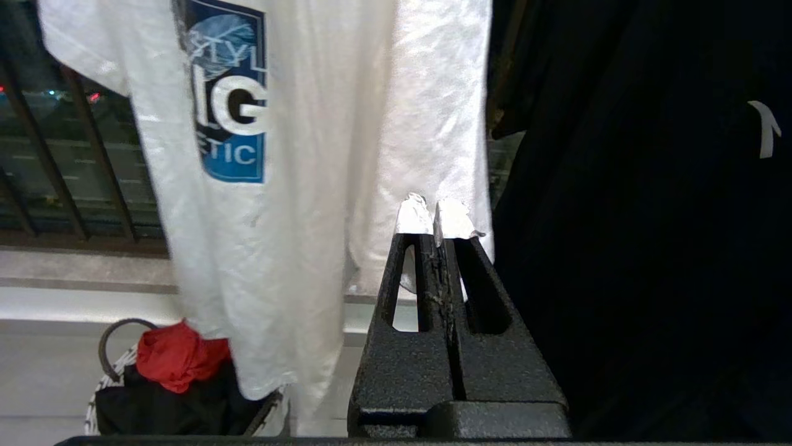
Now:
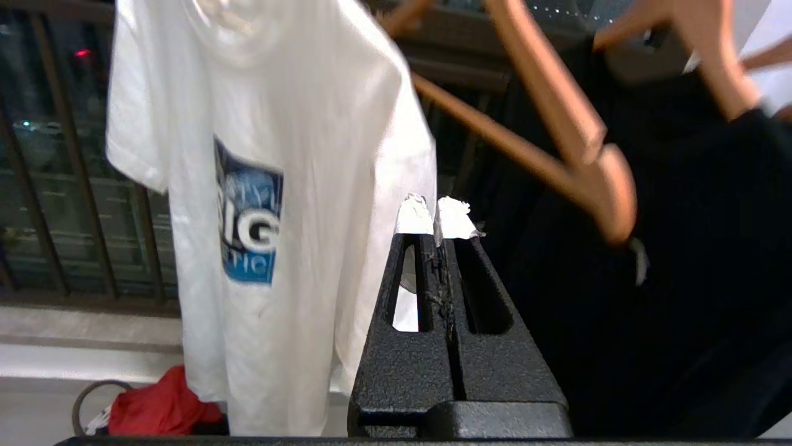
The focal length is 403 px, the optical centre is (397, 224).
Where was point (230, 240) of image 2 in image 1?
[205, 124]
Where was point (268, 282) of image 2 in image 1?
[259, 179]
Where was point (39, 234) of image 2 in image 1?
[53, 181]
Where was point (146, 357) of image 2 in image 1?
[171, 299]
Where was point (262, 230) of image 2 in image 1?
[245, 106]
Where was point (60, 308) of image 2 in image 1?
[82, 252]
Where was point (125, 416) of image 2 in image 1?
[152, 354]
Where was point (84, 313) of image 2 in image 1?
[105, 256]
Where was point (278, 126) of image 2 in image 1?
out of view
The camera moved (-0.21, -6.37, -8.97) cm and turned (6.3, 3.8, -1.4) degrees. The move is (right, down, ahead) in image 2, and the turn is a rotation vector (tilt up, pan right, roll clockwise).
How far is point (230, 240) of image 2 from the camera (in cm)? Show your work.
Match in image 1: (205, 124)
Lens distortion: small
Corrected for the turn = (205, 124) rotated by (-6.3, -3.8, 1.4) degrees = (178, 162)
Shift in y = 162 - 240 = -78 px
Pixels from centre = 162 - 224 = -62 px
Depth = (focal length * move down - pixels from centre * move ahead) / shift = (403 * (-6.37) - (-62) * (-8.97)) / (-78) = (-2567.11 - 556.14) / (-78) = -3123.25 / (-78) = 40.0 cm
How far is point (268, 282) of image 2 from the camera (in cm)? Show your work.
Match in image 1: (259, 179)
Lens distortion: small
Corrected for the turn = (259, 179) rotated by (-6.3, -3.8, 1.4) degrees = (230, 219)
Shift in y = 219 - 282 = -63 px
Pixels from centre = 219 - 224 = -5 px
Depth = (focal length * move down - pixels from centre * move ahead) / shift = (403 * (-6.37) - (-5) * (-8.97)) / (-63) = (-2567.11 - 44.85) / (-63) = -2611.96 / (-63) = 41.5 cm
